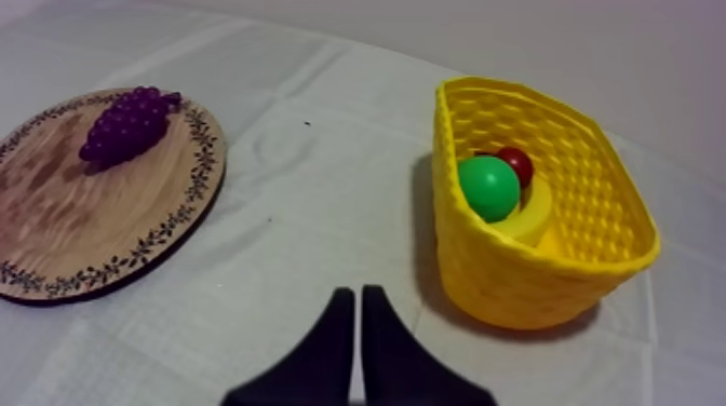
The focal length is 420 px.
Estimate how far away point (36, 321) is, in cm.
23.5
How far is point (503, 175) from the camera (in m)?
0.363
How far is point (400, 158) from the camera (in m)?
0.447
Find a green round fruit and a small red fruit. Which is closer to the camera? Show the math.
Green round fruit: at (488, 187), depth ≈ 35.7 cm
Small red fruit: at (515, 162), depth ≈ 40.3 cm
Compare the depths: 35.7 < 40.3
Answer: green round fruit
